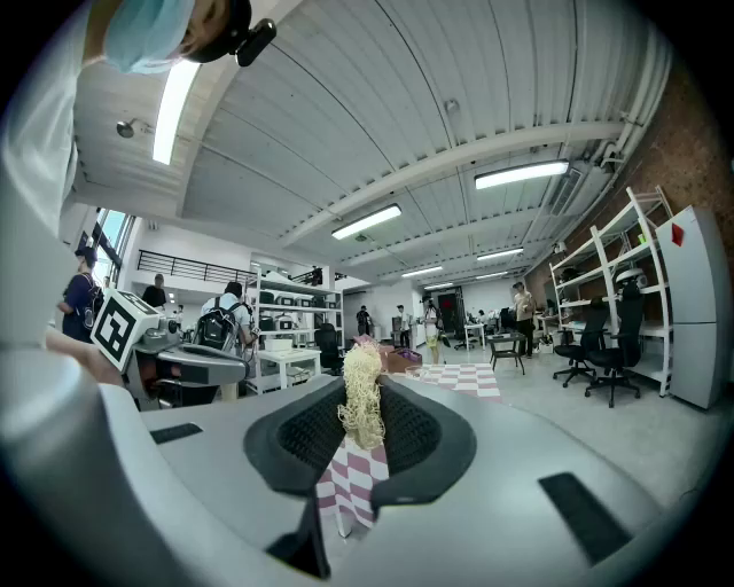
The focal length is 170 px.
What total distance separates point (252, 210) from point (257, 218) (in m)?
0.25

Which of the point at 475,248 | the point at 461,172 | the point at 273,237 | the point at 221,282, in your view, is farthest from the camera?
the point at 221,282

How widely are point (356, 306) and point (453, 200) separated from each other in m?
4.45

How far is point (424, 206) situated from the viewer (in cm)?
270.2

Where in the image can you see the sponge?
(362, 394)

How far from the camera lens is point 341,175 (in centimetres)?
200.1

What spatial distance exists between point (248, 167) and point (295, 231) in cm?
150.1

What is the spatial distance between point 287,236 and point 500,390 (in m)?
4.44

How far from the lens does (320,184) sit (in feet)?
6.90

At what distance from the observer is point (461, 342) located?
5.53 m

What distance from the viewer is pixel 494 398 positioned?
0.47 meters

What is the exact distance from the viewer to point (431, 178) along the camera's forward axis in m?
2.06

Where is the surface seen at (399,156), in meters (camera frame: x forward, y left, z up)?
(1.722, -0.408, 1.583)

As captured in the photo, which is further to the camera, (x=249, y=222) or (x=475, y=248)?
(x=475, y=248)

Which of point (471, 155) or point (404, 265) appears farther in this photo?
point (404, 265)

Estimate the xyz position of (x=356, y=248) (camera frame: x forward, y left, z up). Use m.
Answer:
(4.241, 0.222, 1.065)

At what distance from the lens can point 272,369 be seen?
3041 mm

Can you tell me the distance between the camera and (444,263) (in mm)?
5288
